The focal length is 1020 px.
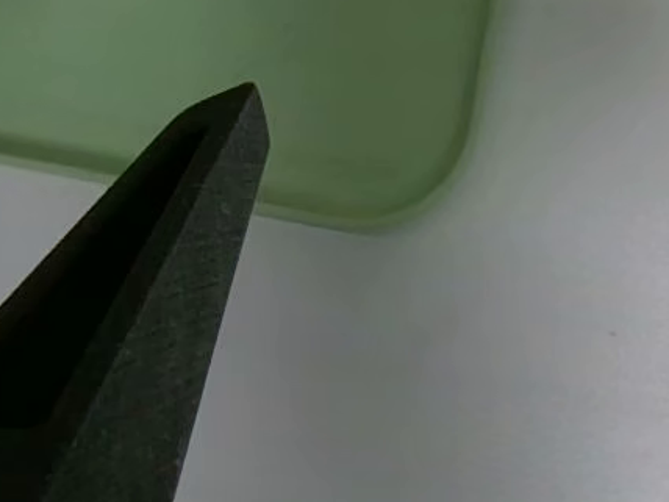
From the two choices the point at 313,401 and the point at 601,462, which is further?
the point at 313,401

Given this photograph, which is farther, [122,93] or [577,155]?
[122,93]

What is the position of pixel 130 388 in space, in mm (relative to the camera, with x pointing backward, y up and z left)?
(-89, -11, 16)

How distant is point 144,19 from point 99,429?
25.1 centimetres

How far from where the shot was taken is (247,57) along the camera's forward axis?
1.017ft

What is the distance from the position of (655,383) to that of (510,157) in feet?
0.259

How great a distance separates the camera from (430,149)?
299 millimetres

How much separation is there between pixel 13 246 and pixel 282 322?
8.6cm

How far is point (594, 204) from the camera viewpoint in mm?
288

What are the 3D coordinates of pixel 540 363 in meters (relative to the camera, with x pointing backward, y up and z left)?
(-0.296, -0.033, -0.061)

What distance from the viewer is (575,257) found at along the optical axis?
291mm

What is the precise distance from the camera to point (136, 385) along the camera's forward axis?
3.57 inches

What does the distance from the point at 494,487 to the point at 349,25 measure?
14.3 centimetres

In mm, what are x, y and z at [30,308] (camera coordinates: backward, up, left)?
(-91, -4, 24)

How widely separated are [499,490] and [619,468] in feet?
0.119

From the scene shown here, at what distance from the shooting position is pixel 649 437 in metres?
0.290

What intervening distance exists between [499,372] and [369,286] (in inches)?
1.81

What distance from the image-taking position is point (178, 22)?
315 mm

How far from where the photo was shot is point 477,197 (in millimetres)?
297

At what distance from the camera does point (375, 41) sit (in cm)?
30.0
